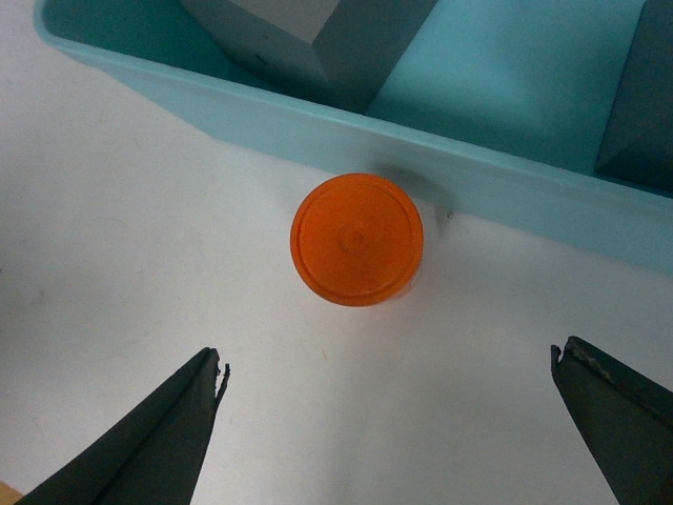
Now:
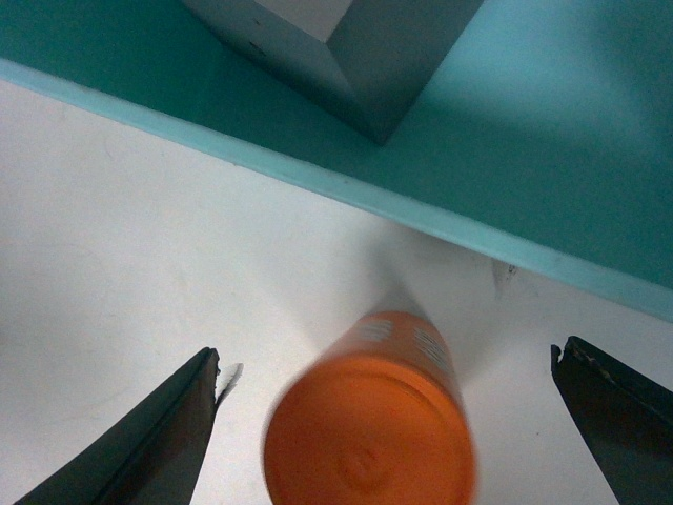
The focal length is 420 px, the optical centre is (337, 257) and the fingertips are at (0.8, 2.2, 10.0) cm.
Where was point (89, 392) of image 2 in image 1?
[122, 334]
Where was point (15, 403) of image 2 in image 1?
[56, 350]
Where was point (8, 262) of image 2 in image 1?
[53, 234]
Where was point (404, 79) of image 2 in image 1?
[367, 77]
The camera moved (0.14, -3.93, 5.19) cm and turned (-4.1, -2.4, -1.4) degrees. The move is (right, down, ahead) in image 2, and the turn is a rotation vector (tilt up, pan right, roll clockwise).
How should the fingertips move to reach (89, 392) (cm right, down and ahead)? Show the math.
In image 1: (122, 334)
Lens distortion: small
Corrected for the turn = (122, 334) rotated by (4.1, 2.4, 1.4) degrees = (144, 297)
Disparity in y = 297 - 392 = -95 px
Pixels from centre = 297 - 257 = 40 px
Depth = (focal length * move down - pixels from centre * move ahead) / disparity = (420 * (-3.93) - 40 * 5.19) / (-95) = (-1650.6 - 207.6) / (-95) = -1858.2 / (-95) = 19.6 cm
Right of the camera ~ -11.7 cm
Down from the camera ~ 6.4 cm
Offset = (right, down, depth) - fingertips = (-11.7, 6.4, 19.6) - (0.8, 2.2, 10.0) = (-12.5, 4.2, 9.6) cm
Between the fingers? no
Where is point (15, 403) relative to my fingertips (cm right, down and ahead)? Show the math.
In image 1: (56, 350)
Lens distortion: small
Corrected for the turn = (56, 350) rotated by (4.1, 2.4, 1.4) degrees = (82, 311)
Disparity in y = 311 - 403 = -92 px
Pixels from centre = 311 - 257 = 54 px
Depth = (focal length * move down - pixels from centre * move ahead) / disparity = (420 * (-3.93) - 54 * 5.19) / (-92) = (-1650.6 - 280.26) / (-92) = -1930.86 / (-92) = 21.0 cm
Right of the camera ~ -16.3 cm
Down from the camera ~ 7.4 cm
Offset = (right, down, depth) - fingertips = (-16.3, 7.4, 21.0) - (0.8, 2.2, 10.0) = (-17.1, 5.2, 11.0) cm
Between the fingers? no
